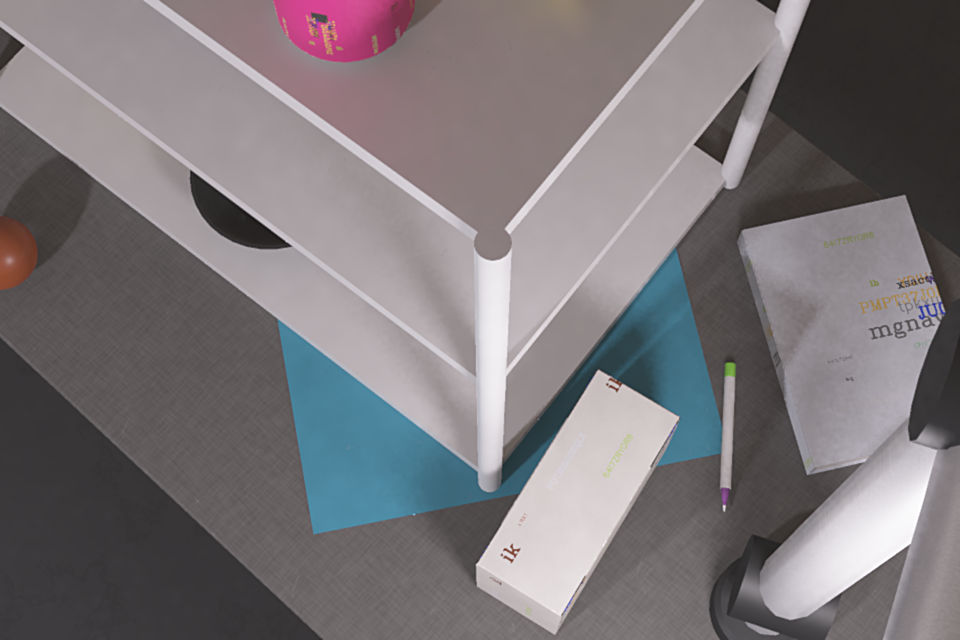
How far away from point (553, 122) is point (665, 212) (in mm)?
511

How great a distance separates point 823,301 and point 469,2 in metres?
0.537

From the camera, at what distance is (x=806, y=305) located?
1183mm

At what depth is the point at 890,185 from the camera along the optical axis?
1967 mm

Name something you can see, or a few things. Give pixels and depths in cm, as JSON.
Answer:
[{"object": "box", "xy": [575, 501], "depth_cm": 105.9}]

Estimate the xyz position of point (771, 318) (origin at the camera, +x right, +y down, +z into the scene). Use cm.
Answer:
(22.2, -0.1, 117.9)

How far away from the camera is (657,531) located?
115.3 cm

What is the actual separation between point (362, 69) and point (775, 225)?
1.825ft

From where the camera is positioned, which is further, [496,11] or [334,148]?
[334,148]

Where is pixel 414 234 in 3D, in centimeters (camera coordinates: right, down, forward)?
(-4.0, -5.3, 95.6)

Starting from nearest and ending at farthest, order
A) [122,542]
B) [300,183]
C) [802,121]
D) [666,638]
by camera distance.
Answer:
[300,183]
[666,638]
[122,542]
[802,121]

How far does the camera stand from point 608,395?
1083 mm

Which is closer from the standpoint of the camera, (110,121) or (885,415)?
(885,415)

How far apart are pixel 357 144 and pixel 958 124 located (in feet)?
4.771

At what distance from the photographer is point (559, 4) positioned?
0.738m

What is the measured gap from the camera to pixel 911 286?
1187mm

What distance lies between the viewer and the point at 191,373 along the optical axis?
1193 mm

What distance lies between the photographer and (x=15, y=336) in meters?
1.203
